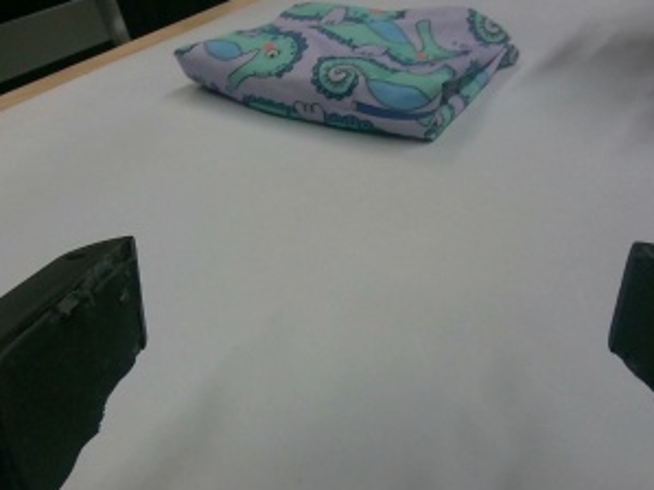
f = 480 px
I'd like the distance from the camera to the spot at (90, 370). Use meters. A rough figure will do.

0.07 m

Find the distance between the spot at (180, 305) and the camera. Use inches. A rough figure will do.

8 in

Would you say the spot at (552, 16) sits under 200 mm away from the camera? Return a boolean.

false

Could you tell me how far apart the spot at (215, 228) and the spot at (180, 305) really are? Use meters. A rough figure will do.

0.05 m

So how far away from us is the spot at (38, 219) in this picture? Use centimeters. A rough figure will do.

27 cm

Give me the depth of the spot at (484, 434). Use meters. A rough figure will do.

0.16 m

